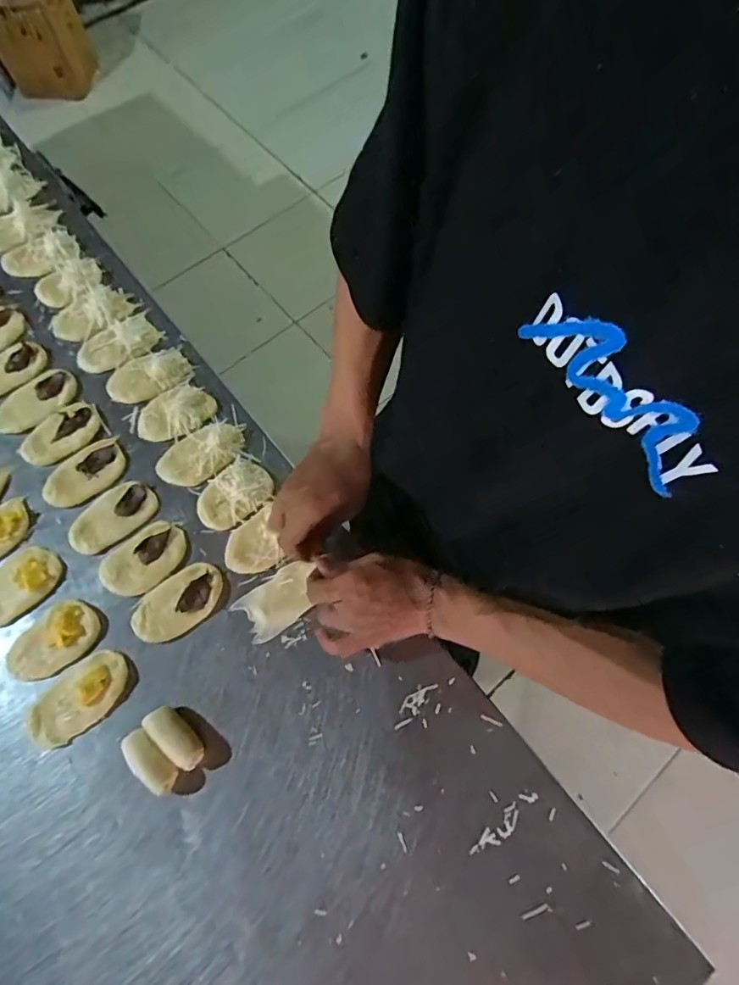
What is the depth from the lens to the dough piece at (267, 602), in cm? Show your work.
Opposite edges: (247, 617), (314, 567)
Physical size across the line of sight: about 8.7 cm
Size in pixels = sqrt((314 - 247)^2 + (617 - 567)^2) = 84 px
Focal length: about 510 px
Distance from the camera = focal length * physical size / size in pixels = 510 * 8.7 / 84 = 52.8 cm
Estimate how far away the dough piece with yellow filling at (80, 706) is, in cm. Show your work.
Opposite edges: (31, 738), (129, 660)
Physical size across the line of sight: about 12.2 cm
Size in pixels = sqrt((129 - 31)^2 + (738 - 660)^2) = 125 px
Distance from the camera = focal length * physical size / size in pixels = 510 * 12.2 / 125 = 49.8 cm
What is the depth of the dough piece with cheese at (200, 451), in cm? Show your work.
Opposite edges: (161, 479), (243, 427)
Physical size across the line of sight: about 11.0 cm
Size in pixels = sqrt((243 - 161)^2 + (479 - 427)^2) = 97 px
Distance from the camera = focal length * physical size / size in pixels = 510 * 11.0 / 97 = 57.8 cm
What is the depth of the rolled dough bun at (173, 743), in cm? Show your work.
Opposite edges: (152, 711), (199, 765)
Physical size across the line of sight: about 6.8 cm
Size in pixels = sqrt((199 - 152)^2 + (765 - 711)^2) = 72 px
Distance from the camera = focal length * physical size / size in pixels = 510 * 6.8 / 72 = 48.2 cm
